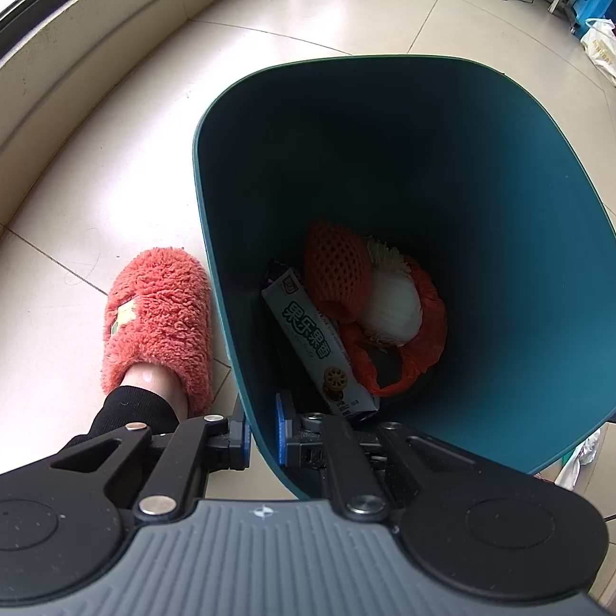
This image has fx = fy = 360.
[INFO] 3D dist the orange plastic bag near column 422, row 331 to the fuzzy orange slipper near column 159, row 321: 28.5 cm.
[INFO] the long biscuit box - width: 4.7 cm.
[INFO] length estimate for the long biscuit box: 16.3 cm.
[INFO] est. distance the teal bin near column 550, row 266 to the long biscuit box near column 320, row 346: 23.1 cm.
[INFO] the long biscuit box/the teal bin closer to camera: The teal bin.
